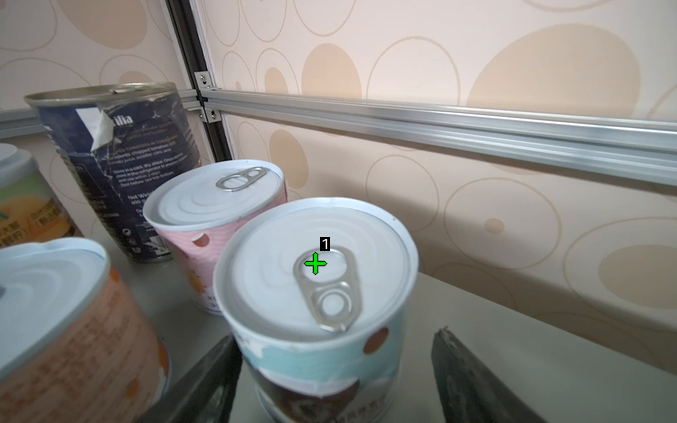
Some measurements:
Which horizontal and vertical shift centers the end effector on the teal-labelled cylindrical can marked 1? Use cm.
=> left by 0.7, then up by 3.6
